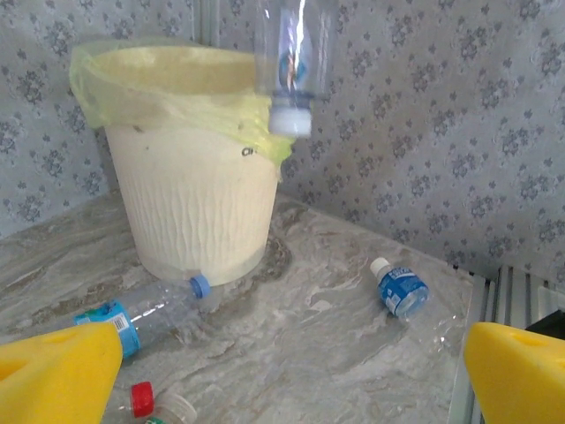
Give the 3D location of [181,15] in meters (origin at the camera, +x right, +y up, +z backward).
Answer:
(-0.219, 0.409, -0.713)

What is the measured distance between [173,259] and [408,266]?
0.406 m

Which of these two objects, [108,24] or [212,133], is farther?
[108,24]

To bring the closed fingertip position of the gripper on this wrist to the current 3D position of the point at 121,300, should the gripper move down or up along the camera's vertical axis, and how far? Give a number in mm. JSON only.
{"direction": "down", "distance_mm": 71}

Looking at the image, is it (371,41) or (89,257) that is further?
(371,41)

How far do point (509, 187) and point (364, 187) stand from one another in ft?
0.885

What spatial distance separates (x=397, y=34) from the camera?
1.939 ft

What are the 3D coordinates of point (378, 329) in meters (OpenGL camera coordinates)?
(0.133, -0.171, -0.504)

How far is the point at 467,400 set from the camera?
0.431m

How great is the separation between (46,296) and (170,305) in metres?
0.193

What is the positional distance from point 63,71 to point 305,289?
1.734 feet

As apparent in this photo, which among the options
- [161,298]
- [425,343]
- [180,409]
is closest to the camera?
[180,409]

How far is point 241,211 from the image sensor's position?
46.7 centimetres

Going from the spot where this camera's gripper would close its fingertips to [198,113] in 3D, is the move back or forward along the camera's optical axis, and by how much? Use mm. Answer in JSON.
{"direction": "forward", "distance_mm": 263}

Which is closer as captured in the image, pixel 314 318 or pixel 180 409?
pixel 180 409

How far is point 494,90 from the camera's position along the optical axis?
0.555 meters

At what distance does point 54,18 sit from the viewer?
0.519 m

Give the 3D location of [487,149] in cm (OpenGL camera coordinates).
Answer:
(34.9, 10.9, -59.6)

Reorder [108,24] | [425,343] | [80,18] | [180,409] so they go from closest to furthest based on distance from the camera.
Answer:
[180,409] < [425,343] < [80,18] < [108,24]

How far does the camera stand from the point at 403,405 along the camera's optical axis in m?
0.415

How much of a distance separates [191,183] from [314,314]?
0.264 m

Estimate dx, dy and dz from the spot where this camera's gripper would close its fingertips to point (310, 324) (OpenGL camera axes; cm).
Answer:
(3.2, -12.6, -40.5)

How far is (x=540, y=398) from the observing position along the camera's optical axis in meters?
0.066

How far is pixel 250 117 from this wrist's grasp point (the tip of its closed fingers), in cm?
32.5

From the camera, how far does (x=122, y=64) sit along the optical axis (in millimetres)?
488

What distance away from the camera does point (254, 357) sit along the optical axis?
0.445 metres

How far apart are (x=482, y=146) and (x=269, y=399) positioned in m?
0.529
